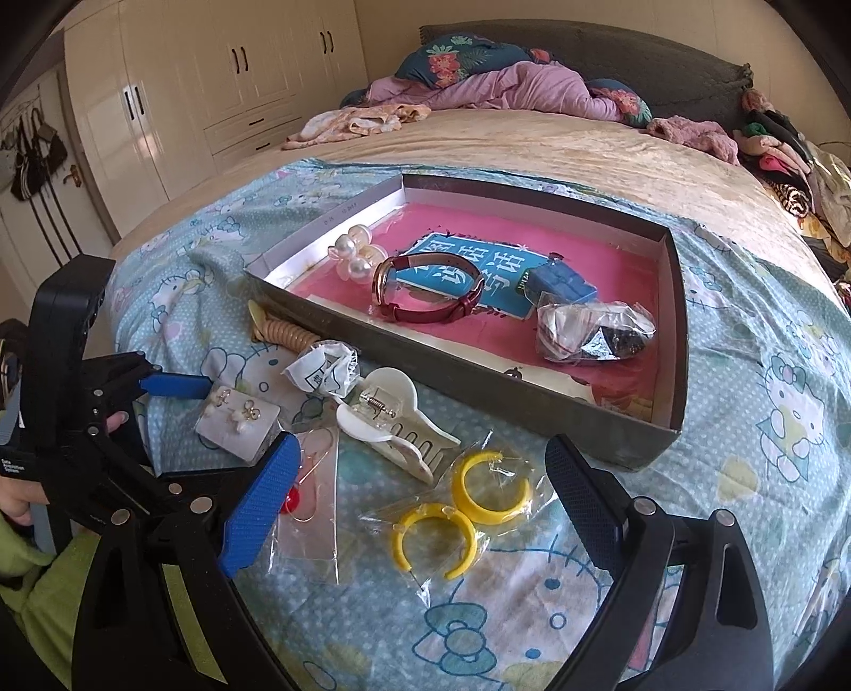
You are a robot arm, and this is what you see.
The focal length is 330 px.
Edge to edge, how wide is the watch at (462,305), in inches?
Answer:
2.8 in, roughly.
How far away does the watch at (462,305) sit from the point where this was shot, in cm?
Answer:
Depth: 20.4 cm.
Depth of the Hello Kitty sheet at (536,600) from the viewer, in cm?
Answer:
Roughly 10.3 cm from the viewpoint.
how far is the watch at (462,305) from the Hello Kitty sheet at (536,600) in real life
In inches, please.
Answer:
Roughly 6.7 in.
